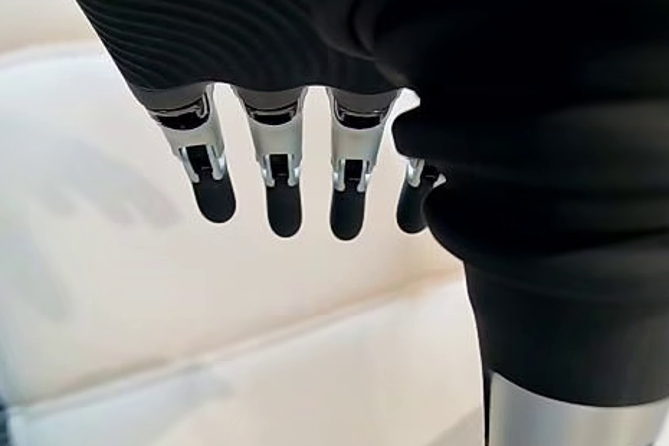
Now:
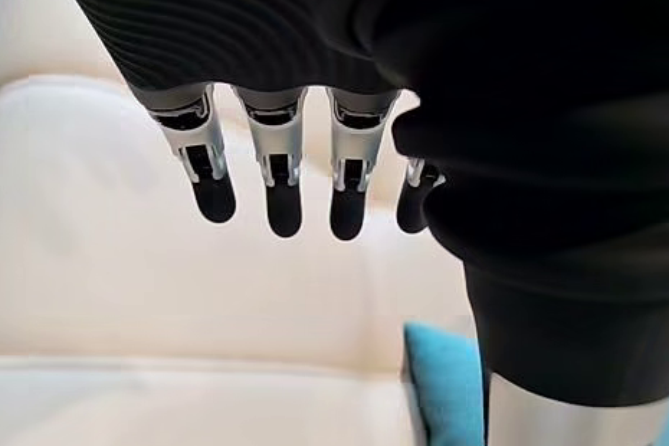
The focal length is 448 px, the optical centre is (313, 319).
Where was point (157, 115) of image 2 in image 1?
on the gripper
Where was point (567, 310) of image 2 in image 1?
on the gripper
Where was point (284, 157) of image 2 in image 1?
on the gripper
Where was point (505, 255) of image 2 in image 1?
on the gripper
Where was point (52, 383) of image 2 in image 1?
out of view
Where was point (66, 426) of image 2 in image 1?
[29, 113]
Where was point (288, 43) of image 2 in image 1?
on the gripper
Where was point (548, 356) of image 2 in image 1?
on the gripper
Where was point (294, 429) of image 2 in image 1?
hidden
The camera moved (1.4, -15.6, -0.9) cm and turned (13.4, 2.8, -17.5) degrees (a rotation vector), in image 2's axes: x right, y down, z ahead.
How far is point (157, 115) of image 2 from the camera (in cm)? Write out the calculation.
Match in image 1: it moves with the camera, so can't triangulate
Estimated depth ≈ 12.2 cm
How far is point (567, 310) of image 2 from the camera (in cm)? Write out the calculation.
Match in image 1: it moves with the camera, so can't triangulate
Estimated depth ≈ 5.6 cm
